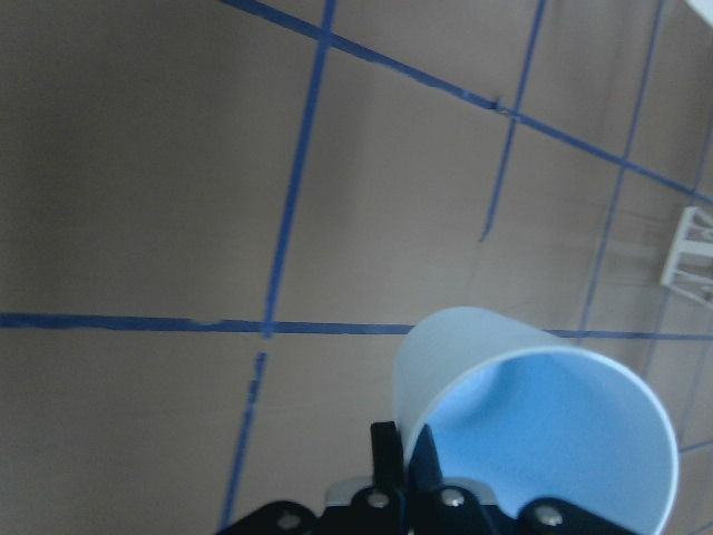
**Question:** Determine whether the point at 149,133 is located at a distance greater than 20 centimetres from the camera.
a) Yes
b) No
**Answer:** a

**Question:** Find the distance between the point at 603,135 and the camera.
a) 8.0 centimetres
b) 66.6 centimetres
c) 16.2 centimetres
d) 32.9 centimetres
**Answer:** b

**Question:** which of the point at 351,356 and the point at 96,38 does the camera see from farther away
a) the point at 351,356
b) the point at 96,38
**Answer:** a

**Question:** What is the distance between the camera and the point at 607,104?
a) 97.1 centimetres
b) 30.3 centimetres
c) 65.9 centimetres
d) 44.7 centimetres
**Answer:** c

**Question:** Tell me which of the point at 354,99 and the point at 521,499 is more distant from the lens.
a) the point at 521,499
b) the point at 354,99
**Answer:** b

**Question:** Q: distance between the point at 603,135 and the point at 149,133?
a) 38.5 centimetres
b) 26.4 centimetres
c) 56.1 centimetres
d) 18.2 centimetres
**Answer:** c

